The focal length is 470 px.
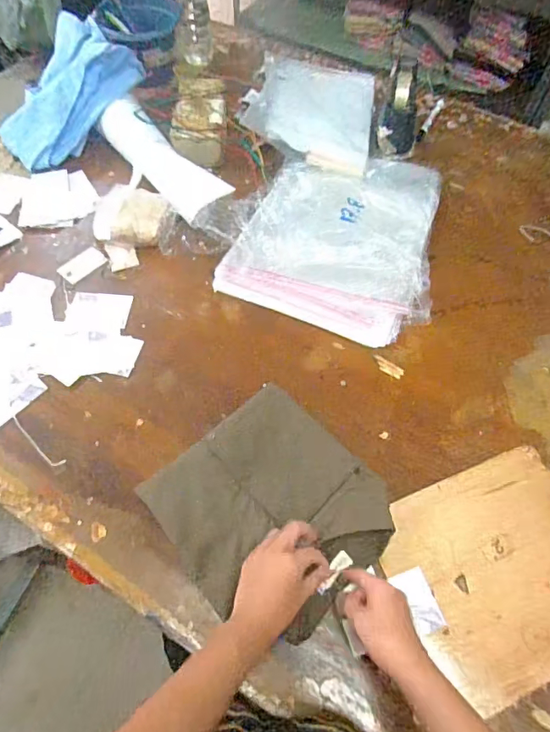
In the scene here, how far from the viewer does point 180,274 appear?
33.15 inches

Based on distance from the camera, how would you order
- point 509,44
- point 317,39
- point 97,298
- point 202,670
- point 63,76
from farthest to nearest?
point 317,39 > point 509,44 > point 63,76 > point 97,298 > point 202,670

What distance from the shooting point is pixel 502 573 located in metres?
0.606

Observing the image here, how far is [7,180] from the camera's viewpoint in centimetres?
94.9

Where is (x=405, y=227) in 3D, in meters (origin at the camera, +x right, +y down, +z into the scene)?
(0.235, -0.250, 0.849)

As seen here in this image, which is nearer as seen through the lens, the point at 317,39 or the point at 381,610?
the point at 381,610

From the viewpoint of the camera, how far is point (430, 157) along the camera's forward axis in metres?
0.960

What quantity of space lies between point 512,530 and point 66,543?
588 millimetres

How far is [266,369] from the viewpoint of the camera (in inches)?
30.08

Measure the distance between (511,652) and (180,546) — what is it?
1.370ft

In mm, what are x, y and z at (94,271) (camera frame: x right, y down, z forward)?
(-324, -170, 845)

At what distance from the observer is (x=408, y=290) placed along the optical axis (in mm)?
785

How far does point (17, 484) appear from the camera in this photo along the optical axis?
2.158 ft

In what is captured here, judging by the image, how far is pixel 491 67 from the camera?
1.733m

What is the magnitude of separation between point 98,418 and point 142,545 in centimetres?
20.1

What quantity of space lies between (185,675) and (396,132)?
0.947 metres

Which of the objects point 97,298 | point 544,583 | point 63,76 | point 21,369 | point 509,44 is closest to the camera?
point 544,583

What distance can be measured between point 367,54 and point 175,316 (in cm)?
182.6

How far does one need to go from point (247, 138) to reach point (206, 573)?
0.769 metres

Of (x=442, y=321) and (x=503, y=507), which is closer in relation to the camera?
(x=503, y=507)

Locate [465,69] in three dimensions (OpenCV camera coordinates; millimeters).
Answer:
(723, -1124, 1781)

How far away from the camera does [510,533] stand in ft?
2.071

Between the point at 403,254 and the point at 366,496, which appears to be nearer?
the point at 366,496
